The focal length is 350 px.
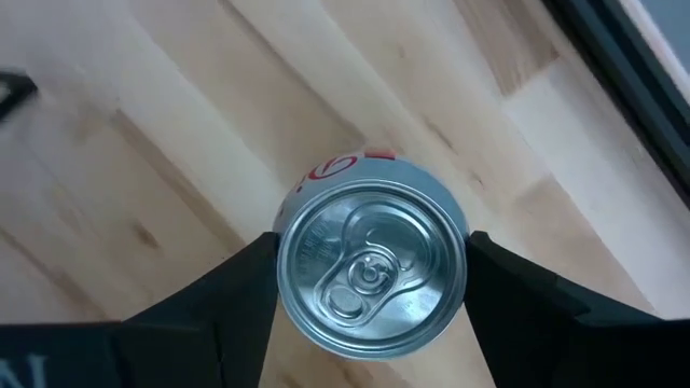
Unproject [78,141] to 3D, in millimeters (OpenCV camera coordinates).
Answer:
(-170, -33, 223)

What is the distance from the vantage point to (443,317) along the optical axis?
10.2cm

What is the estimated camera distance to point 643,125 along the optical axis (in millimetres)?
209

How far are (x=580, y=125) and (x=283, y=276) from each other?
0.210 metres

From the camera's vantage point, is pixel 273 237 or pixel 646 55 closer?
pixel 273 237

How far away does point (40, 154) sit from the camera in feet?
0.736

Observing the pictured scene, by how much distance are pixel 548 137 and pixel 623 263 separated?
0.330 ft

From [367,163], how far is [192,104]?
6.21 inches

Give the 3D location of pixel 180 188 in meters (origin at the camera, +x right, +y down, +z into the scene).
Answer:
(-0.105, -0.003, 0.227)

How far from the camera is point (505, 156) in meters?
0.219

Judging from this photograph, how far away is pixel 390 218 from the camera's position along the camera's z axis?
0.100m

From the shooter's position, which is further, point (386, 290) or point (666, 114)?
point (666, 114)

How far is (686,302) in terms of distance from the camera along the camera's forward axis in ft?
0.761

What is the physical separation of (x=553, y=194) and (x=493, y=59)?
0.307 ft

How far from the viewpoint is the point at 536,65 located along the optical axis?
0.688 feet

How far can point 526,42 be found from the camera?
0.208 meters

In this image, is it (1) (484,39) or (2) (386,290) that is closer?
(2) (386,290)

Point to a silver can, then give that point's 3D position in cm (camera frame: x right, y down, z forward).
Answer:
[371,267], at (0.8, 2.2, 10.3)
